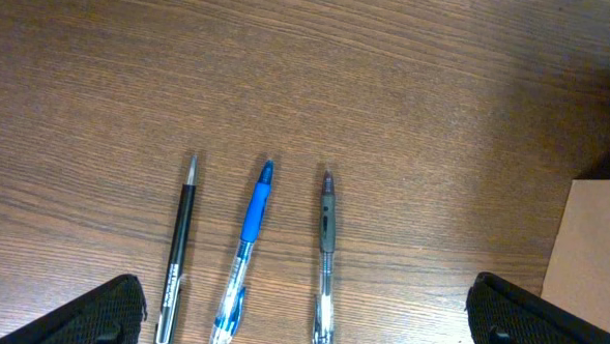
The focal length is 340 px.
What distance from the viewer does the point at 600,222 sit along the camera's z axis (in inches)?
8.58

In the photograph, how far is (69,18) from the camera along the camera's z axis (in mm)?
234

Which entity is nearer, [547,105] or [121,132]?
[121,132]

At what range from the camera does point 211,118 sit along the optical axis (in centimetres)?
23.9

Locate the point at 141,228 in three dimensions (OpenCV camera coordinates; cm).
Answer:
(-11.2, 3.9, 23.2)

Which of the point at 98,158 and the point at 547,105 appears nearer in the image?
the point at 98,158

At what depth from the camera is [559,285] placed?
23.5cm

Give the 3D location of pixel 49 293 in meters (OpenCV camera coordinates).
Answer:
(-0.171, 0.081, 0.226)

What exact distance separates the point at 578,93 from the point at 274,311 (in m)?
0.290

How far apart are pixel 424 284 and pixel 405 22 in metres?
0.197

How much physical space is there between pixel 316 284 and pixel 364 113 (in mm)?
129

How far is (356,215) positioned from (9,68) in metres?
0.258

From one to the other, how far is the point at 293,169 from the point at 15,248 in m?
0.193

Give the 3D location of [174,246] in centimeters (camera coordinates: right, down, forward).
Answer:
(-8.7, 5.0, 22.6)

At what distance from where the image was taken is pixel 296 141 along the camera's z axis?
0.796ft

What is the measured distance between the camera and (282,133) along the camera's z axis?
0.794 feet

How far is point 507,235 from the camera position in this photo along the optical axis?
25.3 centimetres

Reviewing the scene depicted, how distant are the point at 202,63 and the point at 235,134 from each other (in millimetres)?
55

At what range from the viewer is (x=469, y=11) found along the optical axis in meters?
0.257

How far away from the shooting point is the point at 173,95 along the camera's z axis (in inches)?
9.34
